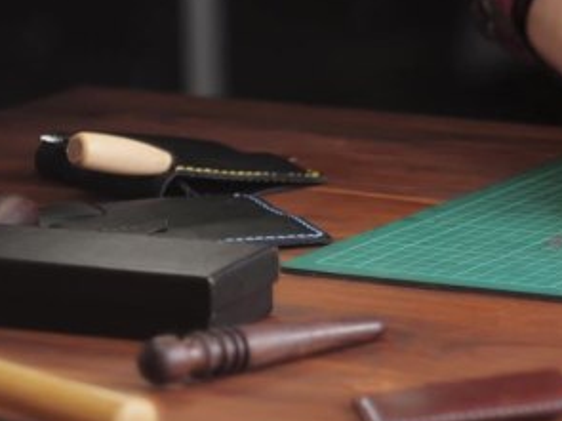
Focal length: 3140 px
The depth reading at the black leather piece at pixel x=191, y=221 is 5.9ft.
